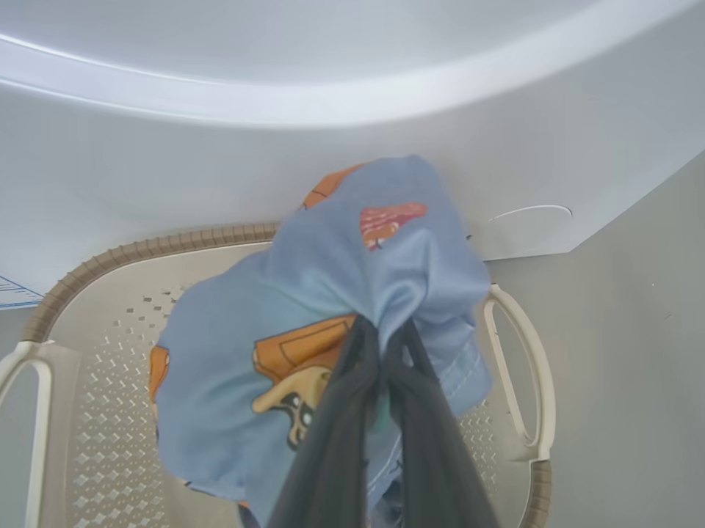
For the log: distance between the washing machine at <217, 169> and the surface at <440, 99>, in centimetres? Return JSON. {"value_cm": 12.0}
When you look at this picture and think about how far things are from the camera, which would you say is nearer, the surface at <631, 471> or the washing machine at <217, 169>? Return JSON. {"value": "washing machine at <217, 169>"}
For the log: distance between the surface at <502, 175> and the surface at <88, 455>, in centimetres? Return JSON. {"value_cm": 31.7}
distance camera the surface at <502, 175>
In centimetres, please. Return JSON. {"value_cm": 23.7}
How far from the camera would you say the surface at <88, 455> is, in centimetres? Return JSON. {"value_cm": 23.4}
